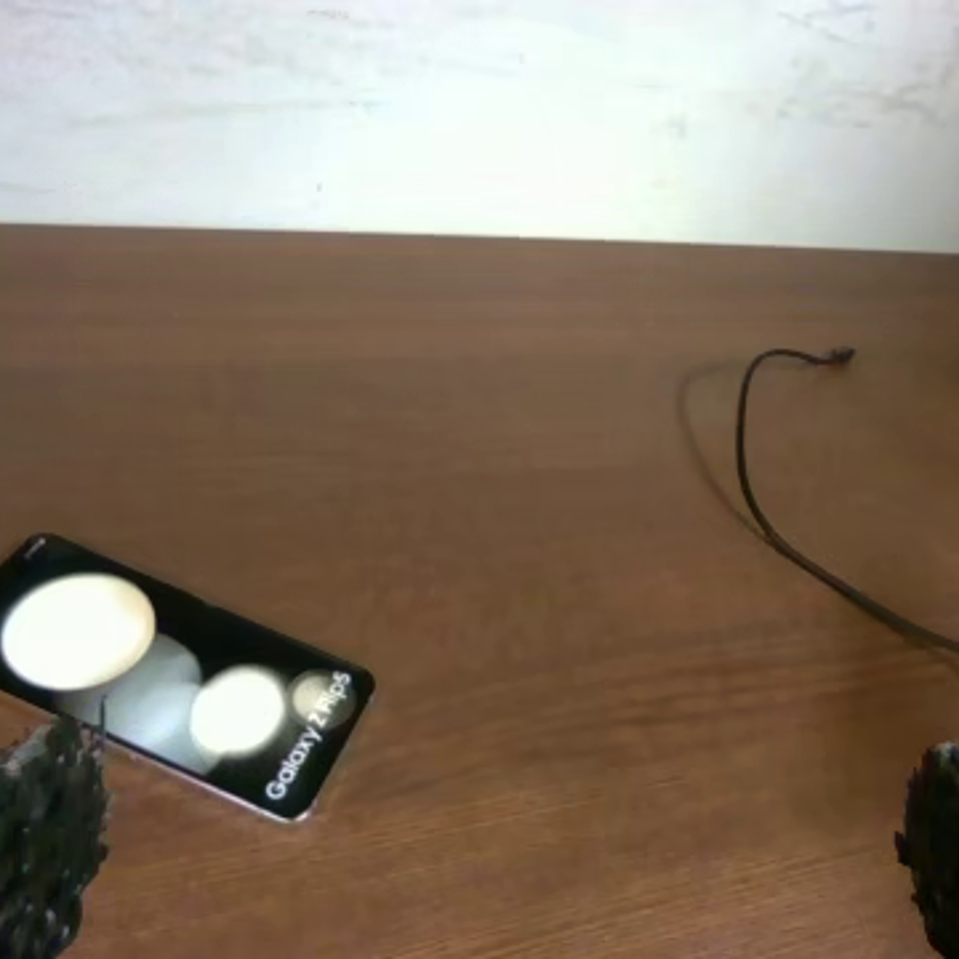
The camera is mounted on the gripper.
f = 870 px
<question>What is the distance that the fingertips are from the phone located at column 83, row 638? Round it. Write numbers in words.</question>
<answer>Thirty-one centimetres</answer>
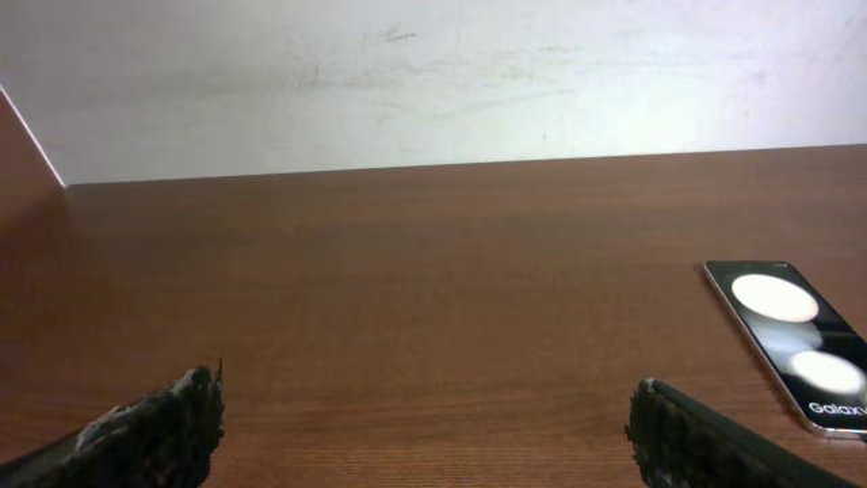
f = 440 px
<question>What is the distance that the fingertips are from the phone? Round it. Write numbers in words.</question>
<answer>Thirty-four centimetres</answer>
